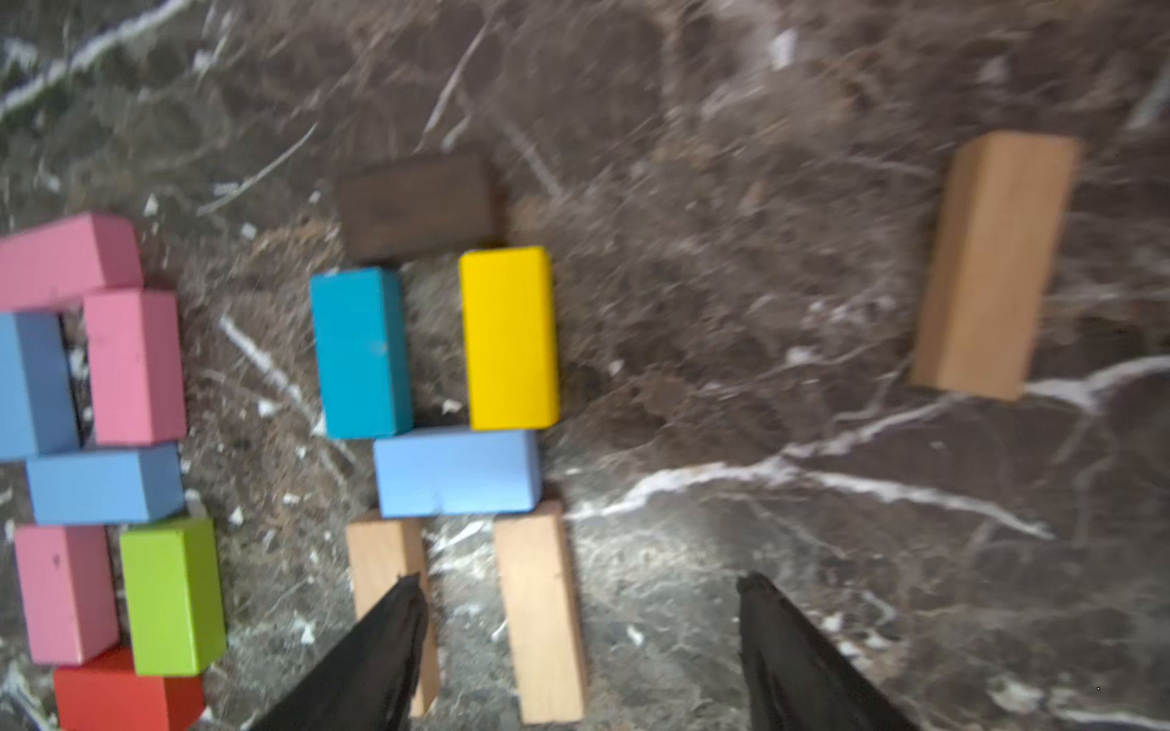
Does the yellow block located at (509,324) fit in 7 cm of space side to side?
yep
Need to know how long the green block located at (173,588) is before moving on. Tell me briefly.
Roughly 6 cm.
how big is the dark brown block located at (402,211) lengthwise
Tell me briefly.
Around 6 cm, longest side.
